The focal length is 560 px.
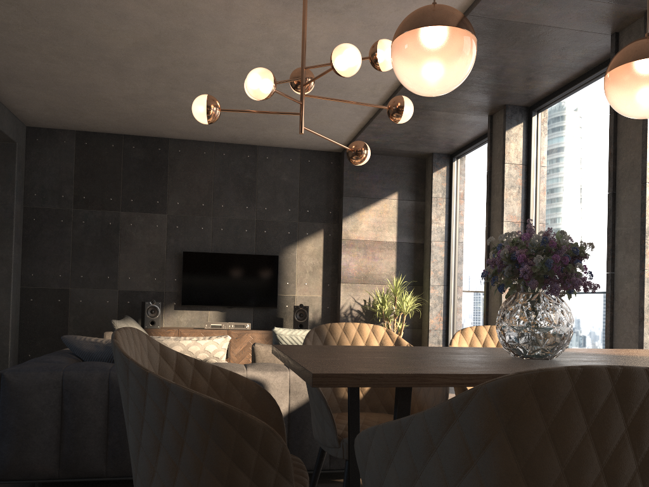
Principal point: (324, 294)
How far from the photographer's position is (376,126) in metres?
6.56

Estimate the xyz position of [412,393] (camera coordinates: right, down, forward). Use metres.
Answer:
(0.35, 0.40, 2.25)

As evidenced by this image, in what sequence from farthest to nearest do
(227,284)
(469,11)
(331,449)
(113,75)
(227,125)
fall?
1. (227,284)
2. (227,125)
3. (113,75)
4. (469,11)
5. (331,449)

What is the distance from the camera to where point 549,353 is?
1.57 m

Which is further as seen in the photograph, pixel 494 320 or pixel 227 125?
pixel 227 125

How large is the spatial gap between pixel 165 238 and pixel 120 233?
568 mm

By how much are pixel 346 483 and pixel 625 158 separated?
3454 millimetres

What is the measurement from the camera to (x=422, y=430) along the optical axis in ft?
2.81

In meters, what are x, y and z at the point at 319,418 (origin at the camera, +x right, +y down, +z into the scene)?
(-0.02, 0.43, 1.97)

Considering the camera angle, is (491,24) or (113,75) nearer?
(491,24)

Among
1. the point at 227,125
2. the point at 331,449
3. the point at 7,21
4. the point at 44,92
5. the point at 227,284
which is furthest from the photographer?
the point at 227,284

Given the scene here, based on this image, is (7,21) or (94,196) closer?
(7,21)

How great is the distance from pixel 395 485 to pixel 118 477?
2056 millimetres

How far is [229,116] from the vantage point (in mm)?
6491

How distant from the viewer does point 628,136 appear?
407cm

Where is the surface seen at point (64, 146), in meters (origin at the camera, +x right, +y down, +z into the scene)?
(-3.33, -1.89, 7.16)

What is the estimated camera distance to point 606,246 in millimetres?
4648

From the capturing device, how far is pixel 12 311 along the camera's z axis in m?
6.80

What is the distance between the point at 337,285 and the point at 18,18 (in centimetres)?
480

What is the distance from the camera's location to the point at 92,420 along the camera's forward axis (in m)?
2.56

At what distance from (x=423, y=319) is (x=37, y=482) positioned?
19.4 ft

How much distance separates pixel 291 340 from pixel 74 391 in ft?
3.67

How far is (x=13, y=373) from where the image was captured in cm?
252
